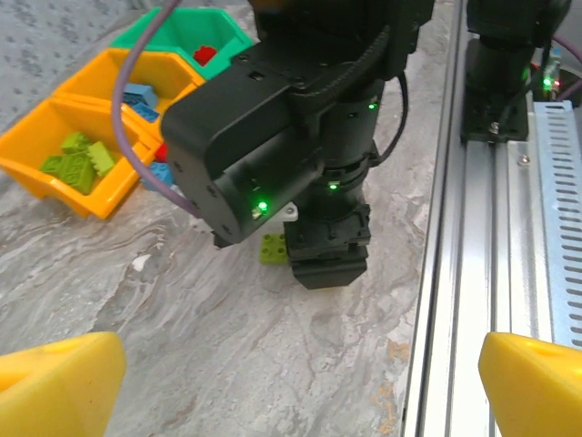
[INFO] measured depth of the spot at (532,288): 30.6cm.
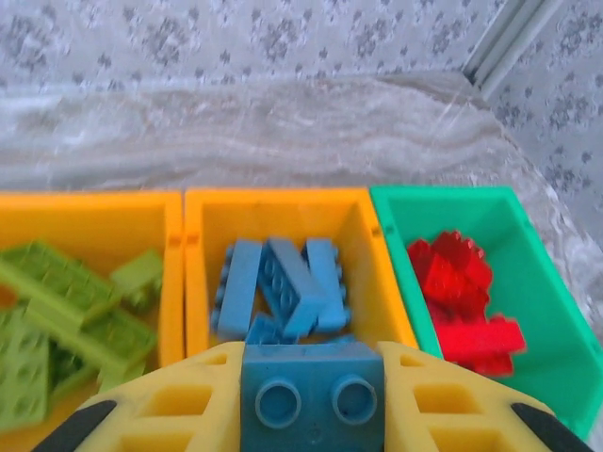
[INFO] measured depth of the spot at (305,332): 24.3cm.
